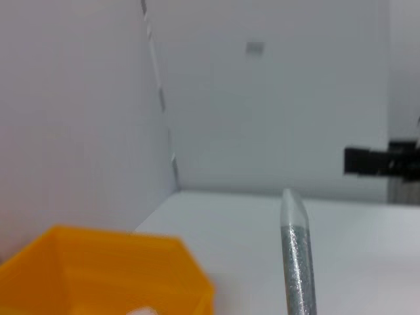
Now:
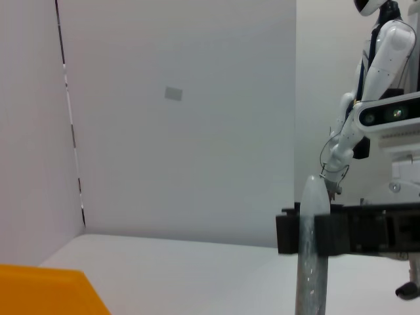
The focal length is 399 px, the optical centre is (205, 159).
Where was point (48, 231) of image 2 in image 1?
[148, 190]
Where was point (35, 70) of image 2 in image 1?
[119, 41]
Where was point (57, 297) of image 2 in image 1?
[161, 259]
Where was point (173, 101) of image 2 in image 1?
[254, 56]
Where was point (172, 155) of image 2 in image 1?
[256, 112]
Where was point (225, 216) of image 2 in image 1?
[315, 170]
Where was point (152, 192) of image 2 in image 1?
[239, 149]
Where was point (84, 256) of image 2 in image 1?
[181, 212]
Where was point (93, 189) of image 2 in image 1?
[183, 149]
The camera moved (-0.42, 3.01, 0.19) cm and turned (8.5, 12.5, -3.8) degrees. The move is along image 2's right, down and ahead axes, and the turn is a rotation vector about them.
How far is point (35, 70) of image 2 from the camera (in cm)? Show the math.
In image 1: (119, 41)
Lens distortion: small
Corrected for the turn = (119, 41) rotated by (-8.5, -12.5, 3.8) degrees = (33, 89)
Disparity in y = 89 - 70 = 19 px
Pixels from centre = 89 - 159 = -70 px
Depth = (focal length * move down - pixels from centre * move ahead) / disparity = (399 * 3.01 - (-70) * 0.19) / 19 = (1200.99 - (-13.3)) / 19 = 1214.29 / 19 = 63.9 cm
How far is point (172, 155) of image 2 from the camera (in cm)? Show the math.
In image 1: (256, 112)
Lens distortion: small
Corrected for the turn = (256, 112) rotated by (-8.5, -12.5, 3.8) degrees = (169, 172)
Disparity in y = 172 - 155 = 17 px
Pixels from centre = 172 - 159 = 13 px
Depth = (focal length * move down - pixels from centre * move ahead) / disparity = (399 * 3.01 - 13 * 0.19) / 17 = (1200.99 - 2.47) / 17 = 1198.52 / 17 = 70.5 cm
